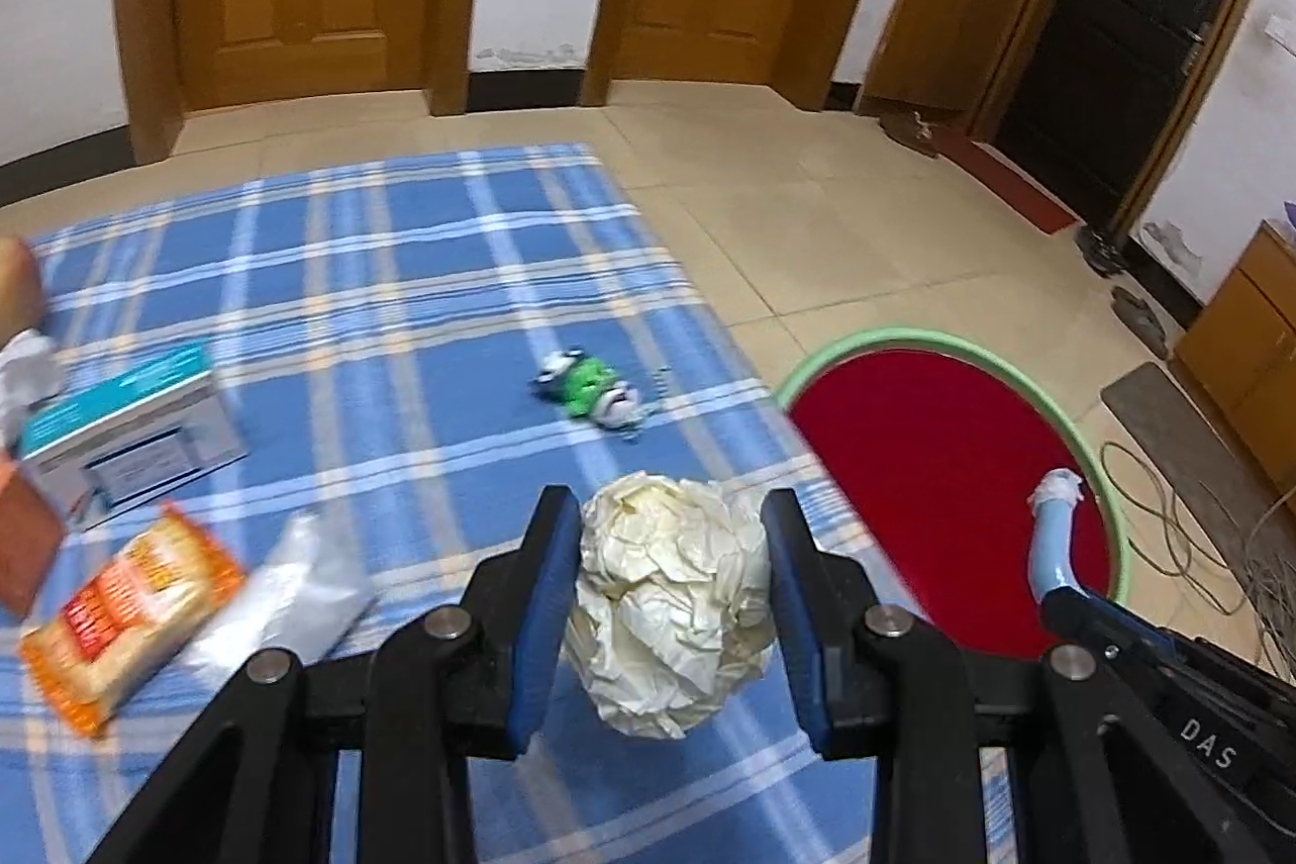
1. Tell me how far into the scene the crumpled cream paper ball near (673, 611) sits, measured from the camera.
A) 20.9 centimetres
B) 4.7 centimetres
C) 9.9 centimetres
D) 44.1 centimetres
C
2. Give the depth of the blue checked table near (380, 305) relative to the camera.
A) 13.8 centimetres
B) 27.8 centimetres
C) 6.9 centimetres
B
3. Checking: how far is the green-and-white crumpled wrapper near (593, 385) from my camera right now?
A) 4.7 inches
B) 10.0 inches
B
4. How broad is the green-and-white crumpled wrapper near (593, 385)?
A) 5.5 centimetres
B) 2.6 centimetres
B
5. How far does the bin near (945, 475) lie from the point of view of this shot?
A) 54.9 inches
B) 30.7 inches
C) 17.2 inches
C
